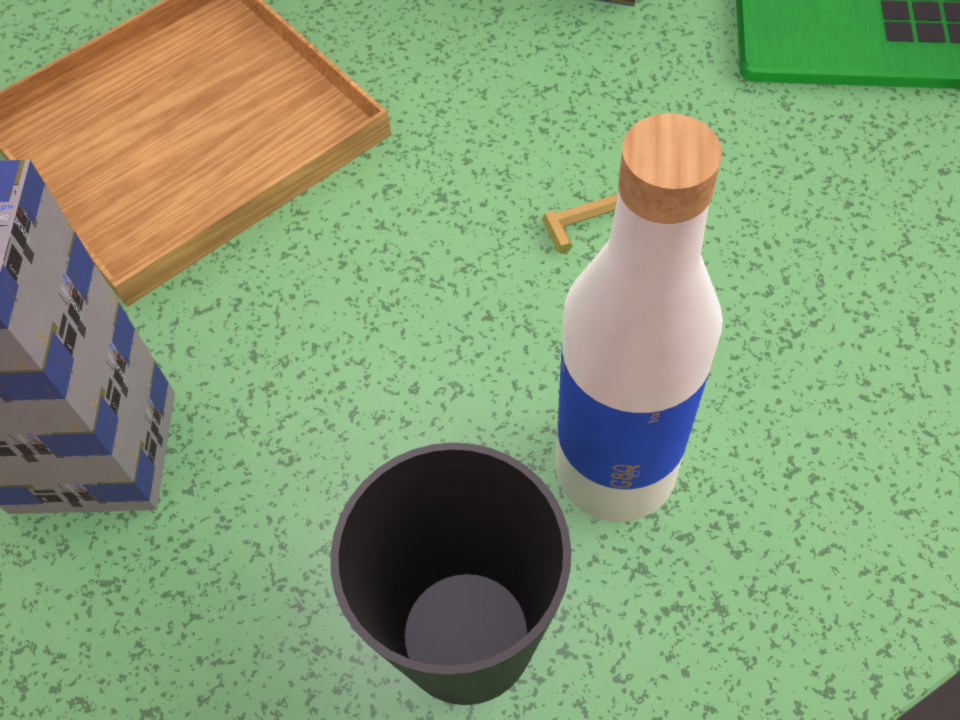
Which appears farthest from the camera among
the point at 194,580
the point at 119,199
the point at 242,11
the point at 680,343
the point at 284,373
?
the point at 242,11

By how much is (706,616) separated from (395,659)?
177mm

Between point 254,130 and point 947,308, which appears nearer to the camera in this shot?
point 947,308

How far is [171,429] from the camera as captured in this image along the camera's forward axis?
53.4cm

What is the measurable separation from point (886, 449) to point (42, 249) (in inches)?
15.58

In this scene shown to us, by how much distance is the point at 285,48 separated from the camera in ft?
2.186

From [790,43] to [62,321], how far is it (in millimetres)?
460

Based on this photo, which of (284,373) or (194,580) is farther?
(284,373)

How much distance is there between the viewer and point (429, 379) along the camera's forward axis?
21.38 inches

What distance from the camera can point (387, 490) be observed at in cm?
40.3

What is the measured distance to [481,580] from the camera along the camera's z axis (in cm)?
48.3

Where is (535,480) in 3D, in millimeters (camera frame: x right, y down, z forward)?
(21, 45, 389)

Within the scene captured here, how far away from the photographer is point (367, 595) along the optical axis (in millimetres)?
412

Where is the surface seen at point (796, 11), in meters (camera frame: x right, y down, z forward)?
(0.199, -0.219, 0.652)

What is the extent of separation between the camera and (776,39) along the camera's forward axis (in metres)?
0.640

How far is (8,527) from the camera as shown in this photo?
51.0cm

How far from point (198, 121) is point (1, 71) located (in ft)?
0.479
